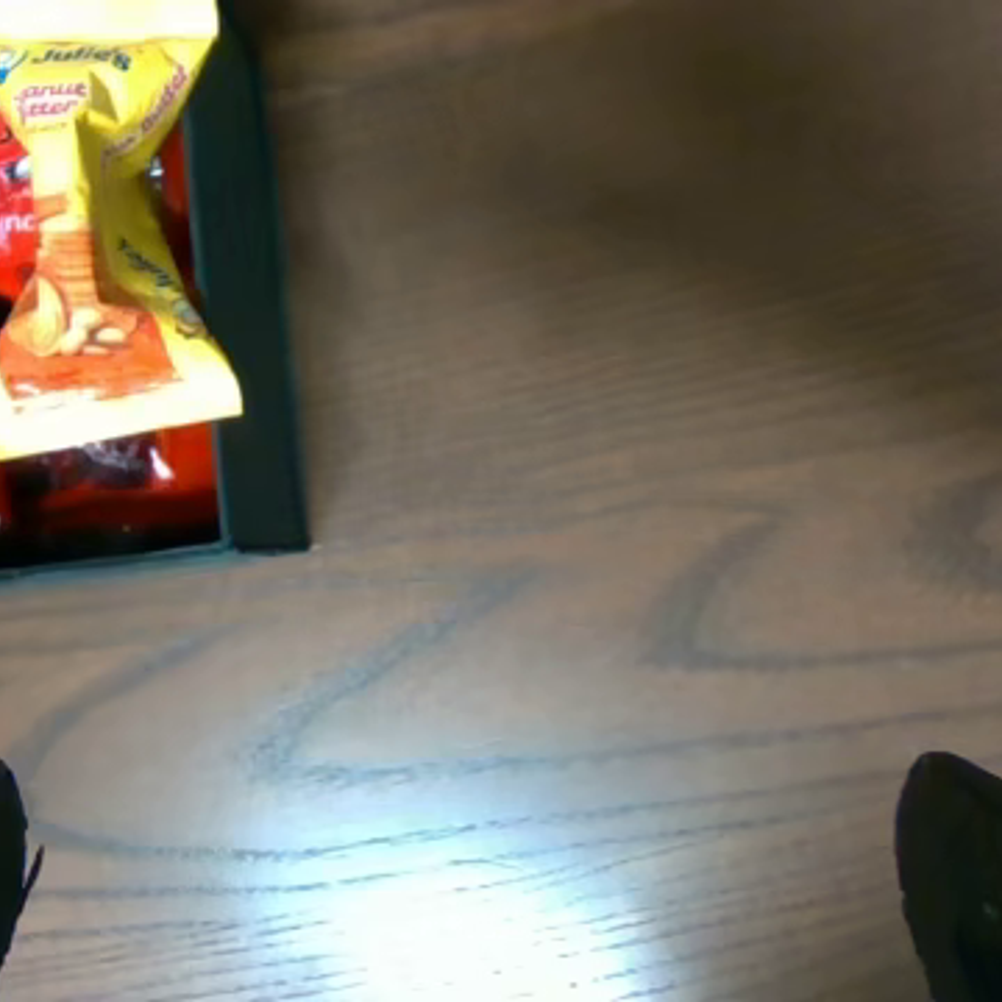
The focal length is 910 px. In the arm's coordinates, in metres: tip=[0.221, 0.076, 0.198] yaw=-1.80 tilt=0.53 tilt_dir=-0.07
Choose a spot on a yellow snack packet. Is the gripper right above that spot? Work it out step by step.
Yellow snack packet: at (112, 371)
Where the gripper would land: (507, 658)
Gap right in the image: about -0.092 m
Gap up in the image: about 0.075 m
Image right, in the arm's axes = (cos(yaw), sin(yaw)) = (cos(-1.80), sin(-1.80)) = (-0.227, -0.974)
Image up, in the arm's axes = (-sin(yaw), cos(yaw)) = (0.974, -0.227)
Move = gap right * image right + gap up * image up = -0.092 * (-0.227, -0.974) + 0.075 * (0.974, -0.227) = (0.094, 0.073) m
New position = tip + move = (0.221, 0.076) + (0.094, 0.073) = (0.315, 0.149) m
Distance to move = sqrt(0.094^2 + 0.073^2) = 0.119 m
Lined up (within 0.02 m)? 0.119 >= 0.02, so no
